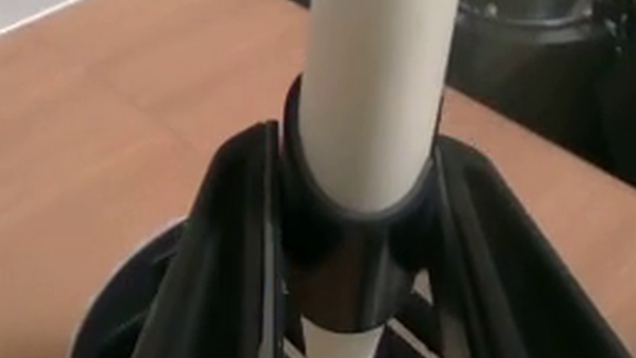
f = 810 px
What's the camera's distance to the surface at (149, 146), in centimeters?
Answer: 52.9 centimeters
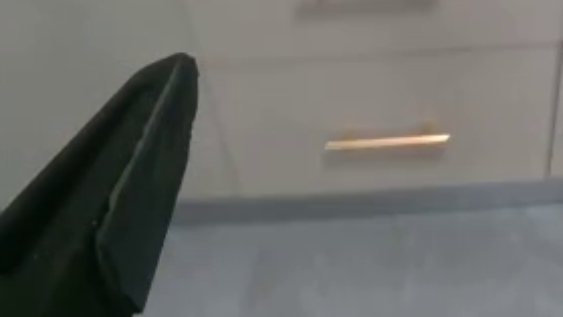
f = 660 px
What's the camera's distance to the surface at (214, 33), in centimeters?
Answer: 70.8 centimeters
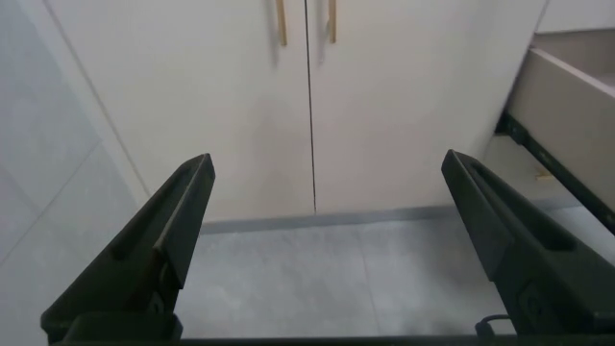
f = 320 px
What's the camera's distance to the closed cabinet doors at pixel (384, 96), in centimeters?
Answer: 58.0 centimeters
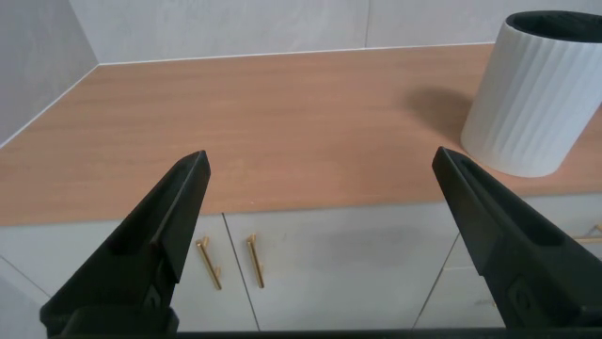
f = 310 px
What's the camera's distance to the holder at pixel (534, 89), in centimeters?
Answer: 35.5 centimeters
